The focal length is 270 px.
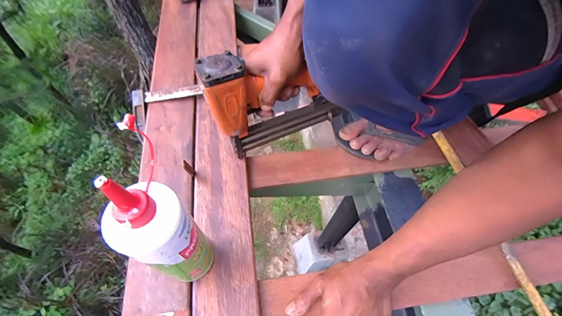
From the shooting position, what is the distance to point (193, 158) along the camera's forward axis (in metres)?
0.482

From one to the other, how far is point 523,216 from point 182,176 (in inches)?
17.64

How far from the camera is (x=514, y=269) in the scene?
402 millimetres

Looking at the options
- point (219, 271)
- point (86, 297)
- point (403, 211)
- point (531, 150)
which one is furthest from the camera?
point (86, 297)

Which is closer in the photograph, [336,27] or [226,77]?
[336,27]

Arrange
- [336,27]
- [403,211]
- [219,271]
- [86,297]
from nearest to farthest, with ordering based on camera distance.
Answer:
[336,27]
[219,271]
[403,211]
[86,297]

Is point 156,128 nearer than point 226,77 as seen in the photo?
No

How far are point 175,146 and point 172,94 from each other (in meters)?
0.118

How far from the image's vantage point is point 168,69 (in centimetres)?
58.6

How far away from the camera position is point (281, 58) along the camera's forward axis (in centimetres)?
36.1

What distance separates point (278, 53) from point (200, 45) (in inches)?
13.71

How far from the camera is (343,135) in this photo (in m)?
0.511

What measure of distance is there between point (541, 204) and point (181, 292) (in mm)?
420

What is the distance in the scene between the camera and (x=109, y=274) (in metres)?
2.188

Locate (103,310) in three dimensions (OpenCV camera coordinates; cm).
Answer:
(-121.6, 103.9, 185.2)

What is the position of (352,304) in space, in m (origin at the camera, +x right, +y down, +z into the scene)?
(0.092, 0.189, 0.349)

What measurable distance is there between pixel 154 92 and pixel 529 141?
0.573 m

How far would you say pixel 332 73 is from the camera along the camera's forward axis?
0.194 m

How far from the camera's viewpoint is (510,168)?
262 mm

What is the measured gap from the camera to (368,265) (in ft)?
1.182

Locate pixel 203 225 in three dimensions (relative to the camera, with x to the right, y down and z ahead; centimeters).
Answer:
(-12.0, 10.4, 41.7)

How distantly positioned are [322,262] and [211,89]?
2.236m

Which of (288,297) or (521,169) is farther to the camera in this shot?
(288,297)
